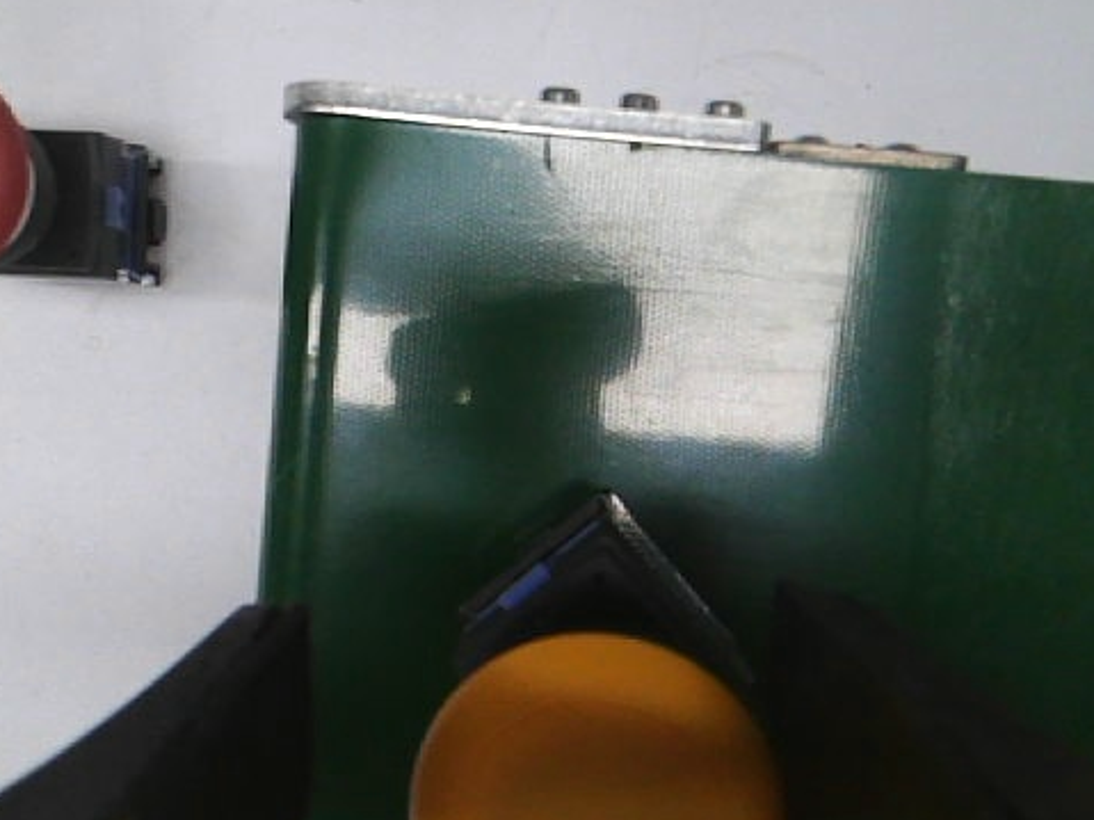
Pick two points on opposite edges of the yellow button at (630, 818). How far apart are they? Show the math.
Actual size ≈ 3.7 cm
Opposite edges: (412, 818), (779, 818)
Size in pixels = 779 - 412 = 367 px
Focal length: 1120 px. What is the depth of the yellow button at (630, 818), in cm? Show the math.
Depth = focal length × actual size / size in pixels = 1120 × 3.7 / 367 = 11.3 cm
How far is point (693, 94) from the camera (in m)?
0.254
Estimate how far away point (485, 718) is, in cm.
11.3
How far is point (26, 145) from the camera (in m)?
0.187
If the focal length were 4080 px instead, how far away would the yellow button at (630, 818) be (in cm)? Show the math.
Depth = focal length × actual size / size in pixels = 4080 × 3.7 / 367 = 41.1 cm
